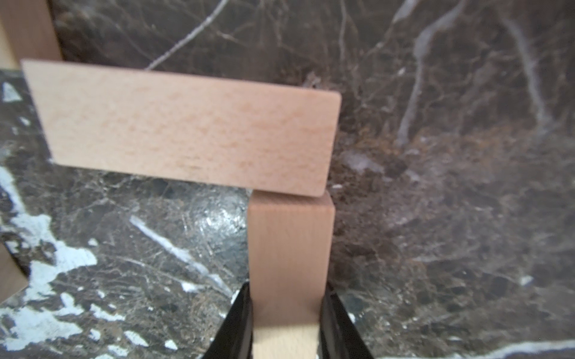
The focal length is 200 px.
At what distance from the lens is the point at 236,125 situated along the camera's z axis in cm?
5.9

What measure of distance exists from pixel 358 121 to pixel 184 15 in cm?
6.3

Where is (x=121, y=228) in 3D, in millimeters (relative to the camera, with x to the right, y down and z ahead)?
(-75, 21, 92)

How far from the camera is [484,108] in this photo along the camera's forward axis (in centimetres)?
6.5

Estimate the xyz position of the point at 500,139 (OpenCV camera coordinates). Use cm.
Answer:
(7.3, -1.3, 6.8)

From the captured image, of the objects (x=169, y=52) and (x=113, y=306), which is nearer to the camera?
(x=169, y=52)

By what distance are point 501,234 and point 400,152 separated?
5.5cm

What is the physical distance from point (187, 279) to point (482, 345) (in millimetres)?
154

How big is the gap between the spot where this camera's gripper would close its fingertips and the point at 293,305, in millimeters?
17

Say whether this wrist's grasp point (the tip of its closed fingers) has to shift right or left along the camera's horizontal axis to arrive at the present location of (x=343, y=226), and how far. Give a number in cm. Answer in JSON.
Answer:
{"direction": "right", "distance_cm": 2.3}

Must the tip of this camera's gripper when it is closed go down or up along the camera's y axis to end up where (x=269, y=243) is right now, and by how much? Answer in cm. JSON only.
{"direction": "up", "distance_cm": 3.0}

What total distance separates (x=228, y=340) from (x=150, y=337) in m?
0.092

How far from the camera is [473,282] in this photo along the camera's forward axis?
0.090 m

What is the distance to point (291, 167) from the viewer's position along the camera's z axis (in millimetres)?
62

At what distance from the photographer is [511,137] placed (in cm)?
6.8

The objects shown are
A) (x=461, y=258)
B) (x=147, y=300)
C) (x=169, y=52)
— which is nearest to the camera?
(x=169, y=52)

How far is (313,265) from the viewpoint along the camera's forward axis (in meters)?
0.072

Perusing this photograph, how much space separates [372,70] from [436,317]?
4.41 inches

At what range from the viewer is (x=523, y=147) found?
0.225ft

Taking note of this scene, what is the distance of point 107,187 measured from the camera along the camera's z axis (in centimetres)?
8.5

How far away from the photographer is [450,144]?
0.070 meters

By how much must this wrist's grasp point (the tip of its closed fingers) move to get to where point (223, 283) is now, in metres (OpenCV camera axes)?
(-0.031, -0.003, 0.004)

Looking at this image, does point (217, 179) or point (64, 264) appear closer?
point (217, 179)

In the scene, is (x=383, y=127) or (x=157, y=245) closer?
(x=383, y=127)

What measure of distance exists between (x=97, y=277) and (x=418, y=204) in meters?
0.156

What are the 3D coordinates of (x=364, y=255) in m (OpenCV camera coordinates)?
(0.035, 0.031, 0.088)

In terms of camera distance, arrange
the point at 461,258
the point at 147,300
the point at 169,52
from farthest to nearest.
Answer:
the point at 147,300 > the point at 461,258 > the point at 169,52
